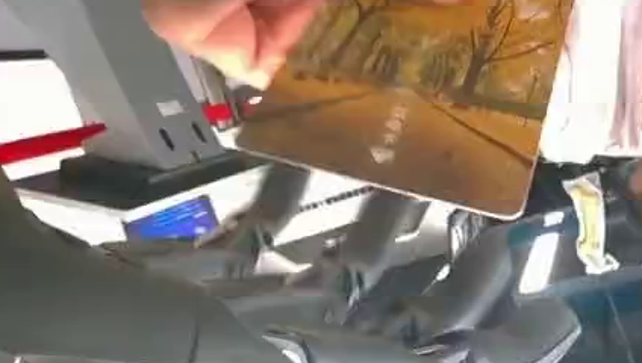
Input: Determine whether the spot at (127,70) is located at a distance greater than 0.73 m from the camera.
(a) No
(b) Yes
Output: (b) Yes
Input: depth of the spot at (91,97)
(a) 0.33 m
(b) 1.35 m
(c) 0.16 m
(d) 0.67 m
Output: (b) 1.35 m
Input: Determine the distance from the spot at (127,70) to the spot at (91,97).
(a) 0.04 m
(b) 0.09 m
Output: (b) 0.09 m
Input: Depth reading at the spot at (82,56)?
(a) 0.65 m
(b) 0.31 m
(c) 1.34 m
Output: (c) 1.34 m
